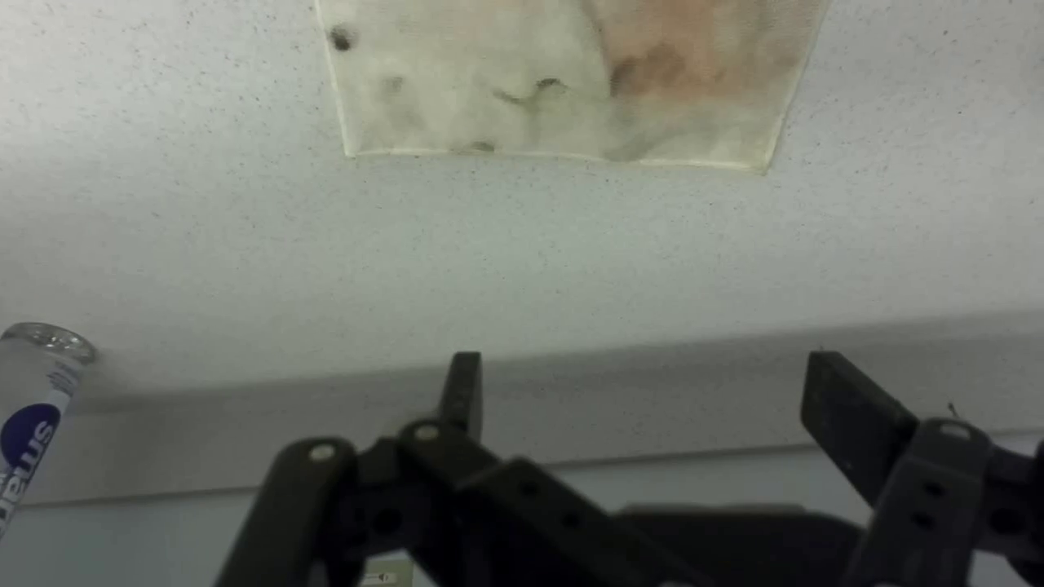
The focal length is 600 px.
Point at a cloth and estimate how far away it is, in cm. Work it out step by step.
Pixel: (621, 80)
Edge pixels: (335, 85), (795, 85)
Apparent size = 795 - 335 = 460 px
True size ~ 28.6 cm
Depth = focal length * true size / apparent size = 600 * 28.6 / 460 = 37.3 cm
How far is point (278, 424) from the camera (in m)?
0.67
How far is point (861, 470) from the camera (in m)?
0.13
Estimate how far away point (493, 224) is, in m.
0.47
